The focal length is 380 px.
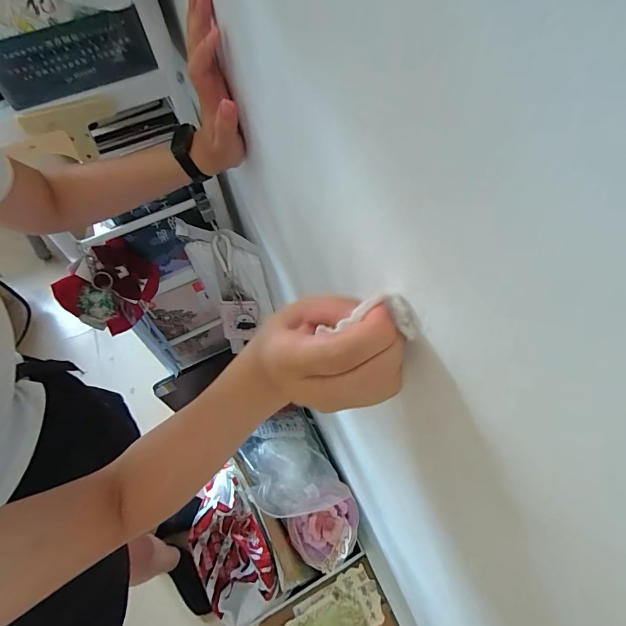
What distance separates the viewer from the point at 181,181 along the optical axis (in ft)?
1.402

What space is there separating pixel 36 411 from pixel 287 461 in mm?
481

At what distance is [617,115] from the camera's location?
1.169 ft

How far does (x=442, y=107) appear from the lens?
39.9 centimetres

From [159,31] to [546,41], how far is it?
1.298ft

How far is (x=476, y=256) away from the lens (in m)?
0.548

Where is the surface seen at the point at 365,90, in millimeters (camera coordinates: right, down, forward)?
(58, -247, 405)

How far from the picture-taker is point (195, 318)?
826mm

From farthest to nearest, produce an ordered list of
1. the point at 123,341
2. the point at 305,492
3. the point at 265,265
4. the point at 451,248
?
1. the point at 123,341
2. the point at 305,492
3. the point at 265,265
4. the point at 451,248

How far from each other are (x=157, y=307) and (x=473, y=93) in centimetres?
63.1

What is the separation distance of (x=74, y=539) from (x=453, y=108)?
0.509 metres

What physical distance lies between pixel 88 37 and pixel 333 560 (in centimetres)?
90.7

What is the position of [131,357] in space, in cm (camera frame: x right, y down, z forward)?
(-70.6, 17.0, 146.5)

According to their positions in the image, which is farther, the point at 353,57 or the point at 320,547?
the point at 320,547

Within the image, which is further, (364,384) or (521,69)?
(521,69)

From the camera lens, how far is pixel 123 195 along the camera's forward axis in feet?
1.397

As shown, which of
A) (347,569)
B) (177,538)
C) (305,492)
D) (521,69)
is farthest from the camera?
(177,538)

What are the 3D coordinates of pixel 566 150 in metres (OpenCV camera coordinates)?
(0.276, -0.178, 0.404)

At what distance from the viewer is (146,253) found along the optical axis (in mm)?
640

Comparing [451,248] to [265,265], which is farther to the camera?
[265,265]

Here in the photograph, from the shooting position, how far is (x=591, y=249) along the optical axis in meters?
0.475

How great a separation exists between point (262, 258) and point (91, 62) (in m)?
0.327

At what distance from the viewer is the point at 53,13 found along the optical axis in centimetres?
36.8
